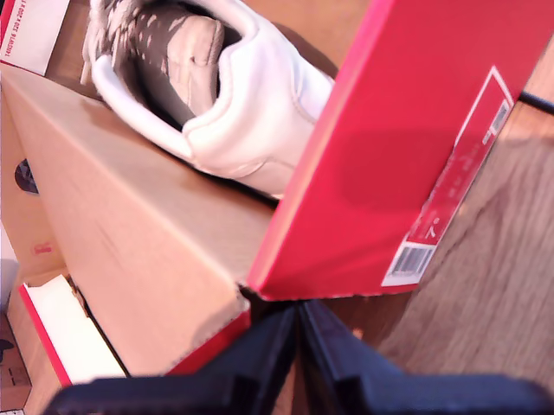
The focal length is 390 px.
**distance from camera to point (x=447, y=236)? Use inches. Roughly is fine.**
Approximately 7 inches.

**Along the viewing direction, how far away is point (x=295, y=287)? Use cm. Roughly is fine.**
Approximately 11 centimeters.

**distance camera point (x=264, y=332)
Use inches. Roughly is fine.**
Approximately 4 inches.

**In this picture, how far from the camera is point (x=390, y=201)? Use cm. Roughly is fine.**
Approximately 12 centimeters.

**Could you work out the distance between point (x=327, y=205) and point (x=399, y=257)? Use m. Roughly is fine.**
Approximately 0.06 meters.

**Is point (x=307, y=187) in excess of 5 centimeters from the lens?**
Yes.

